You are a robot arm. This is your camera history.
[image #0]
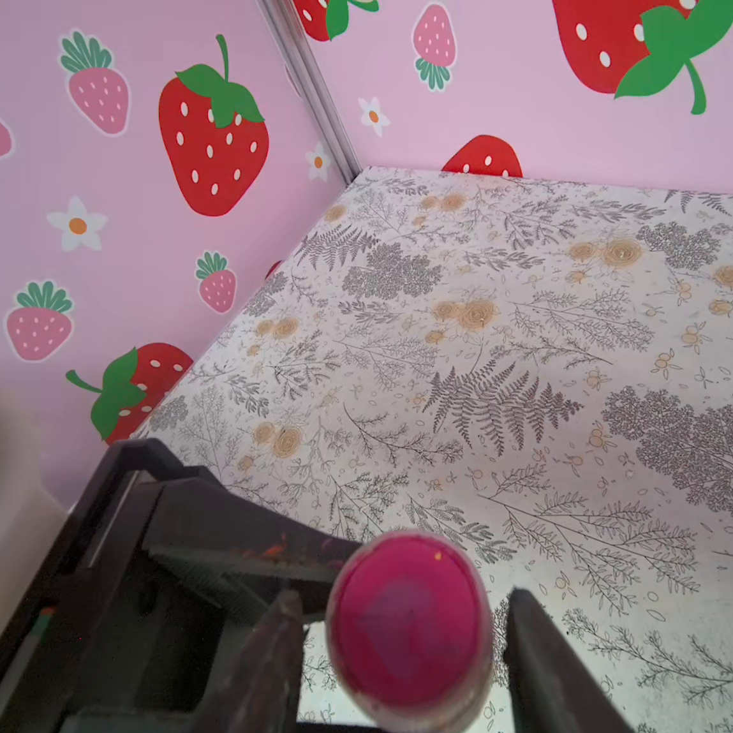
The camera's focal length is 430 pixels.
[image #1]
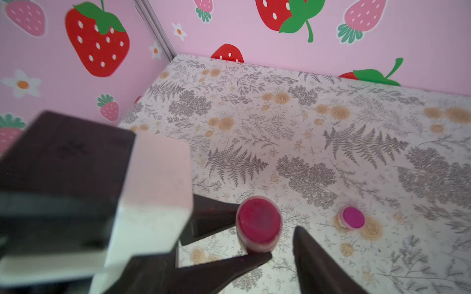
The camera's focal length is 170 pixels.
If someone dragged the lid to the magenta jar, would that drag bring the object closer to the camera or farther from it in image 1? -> Closer.
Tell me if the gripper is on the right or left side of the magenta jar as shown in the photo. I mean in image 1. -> Left.
